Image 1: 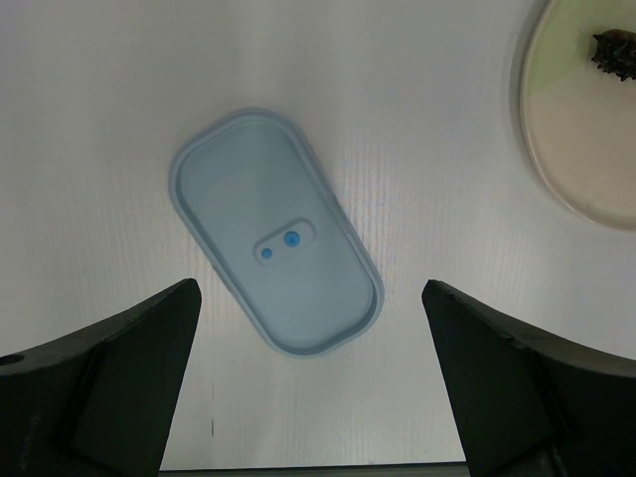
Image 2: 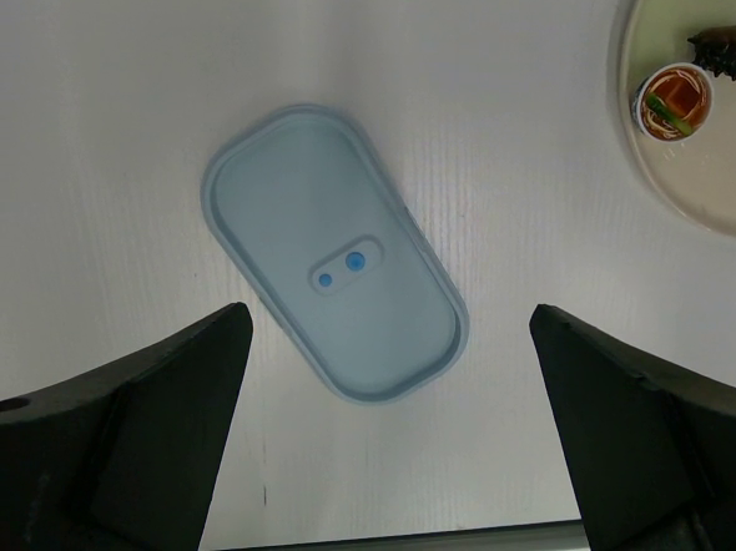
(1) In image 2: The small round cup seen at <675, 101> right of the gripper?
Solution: Yes
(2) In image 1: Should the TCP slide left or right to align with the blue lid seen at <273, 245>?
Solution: Left
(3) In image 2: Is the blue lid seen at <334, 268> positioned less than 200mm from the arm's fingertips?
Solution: Yes
